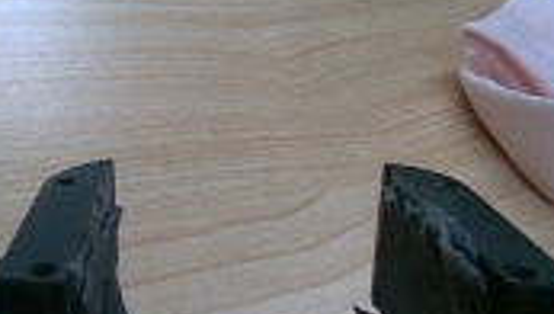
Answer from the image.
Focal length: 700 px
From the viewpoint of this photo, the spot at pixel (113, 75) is 172 mm away.
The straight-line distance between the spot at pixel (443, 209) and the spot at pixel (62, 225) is 45 mm.
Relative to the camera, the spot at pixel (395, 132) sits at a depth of 193 mm.
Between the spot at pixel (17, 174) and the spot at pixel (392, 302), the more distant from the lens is the spot at pixel (17, 174).
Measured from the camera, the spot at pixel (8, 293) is 67 mm away.
